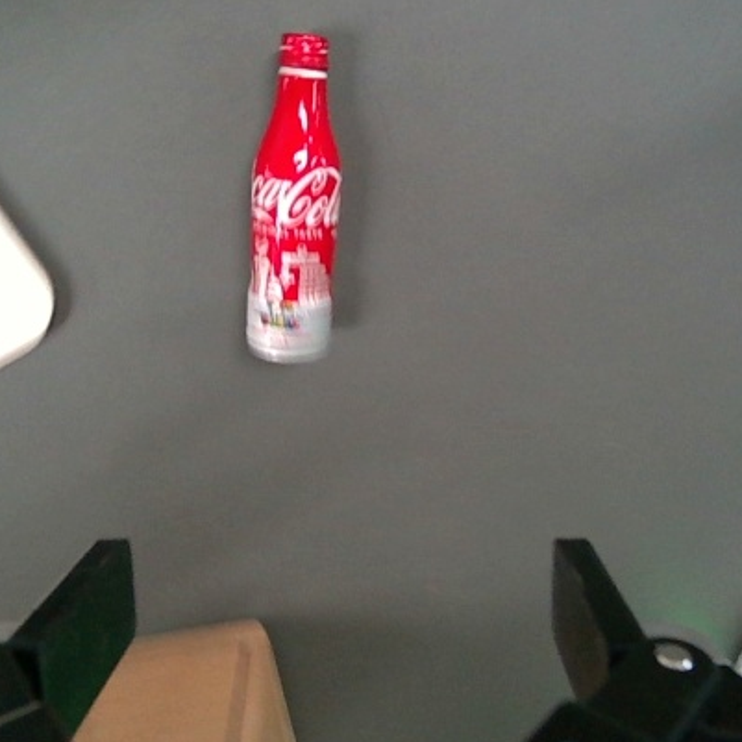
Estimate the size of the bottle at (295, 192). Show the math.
Actual size ≈ 18.6 cm
Edge pixels: (289, 362), (302, 35)
Apparent size = √((302 − 289)² + (362 − 35)²) = 327 px
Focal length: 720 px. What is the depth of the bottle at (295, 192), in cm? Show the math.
Depth = focal length × actual size / apparent size = 720 × 18.6 / 327 = 41.0 cm
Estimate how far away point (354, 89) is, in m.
0.427
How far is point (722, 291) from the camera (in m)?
0.499
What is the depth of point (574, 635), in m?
0.122
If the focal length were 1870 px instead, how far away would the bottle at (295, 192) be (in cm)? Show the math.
Depth = focal length × actual size / apparent size = 1870 × 18.6 / 327 = 106.4 cm
